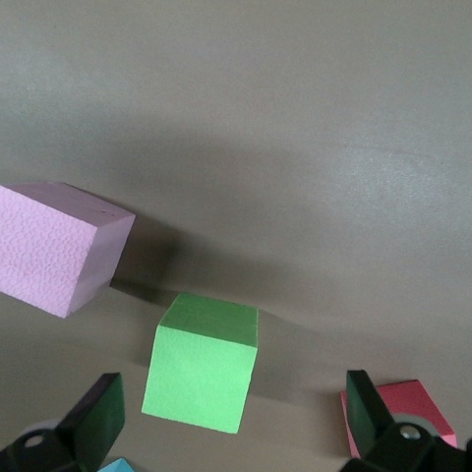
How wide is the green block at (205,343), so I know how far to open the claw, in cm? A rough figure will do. Approximately 6 centimeters.
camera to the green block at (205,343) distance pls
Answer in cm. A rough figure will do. Approximately 22 centimeters.
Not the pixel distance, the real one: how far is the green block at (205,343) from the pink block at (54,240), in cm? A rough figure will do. Approximately 10 centimeters.
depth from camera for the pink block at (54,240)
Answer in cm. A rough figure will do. Approximately 21 centimeters.
